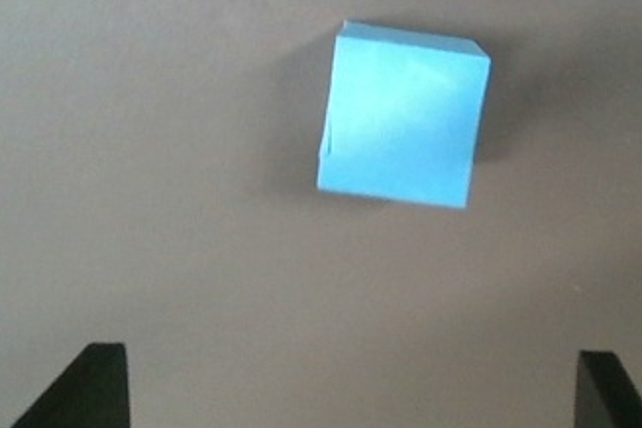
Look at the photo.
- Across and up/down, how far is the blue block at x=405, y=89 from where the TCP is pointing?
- Right by 0.5 inches / up by 2.3 inches
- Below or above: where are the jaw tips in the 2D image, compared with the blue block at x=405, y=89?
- Below
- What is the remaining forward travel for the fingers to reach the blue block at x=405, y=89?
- 5.3 inches
